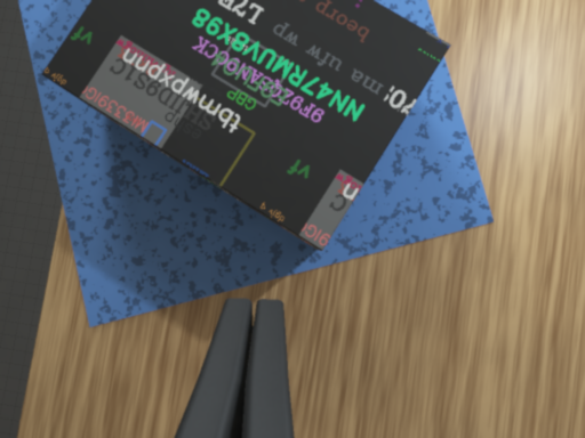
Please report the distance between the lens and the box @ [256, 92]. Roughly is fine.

274mm

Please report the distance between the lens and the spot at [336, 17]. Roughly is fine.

276mm

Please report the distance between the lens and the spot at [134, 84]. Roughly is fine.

277mm

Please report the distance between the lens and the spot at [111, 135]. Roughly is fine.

366mm

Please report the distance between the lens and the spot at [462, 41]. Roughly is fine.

365mm

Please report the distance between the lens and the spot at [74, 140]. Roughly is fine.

367mm

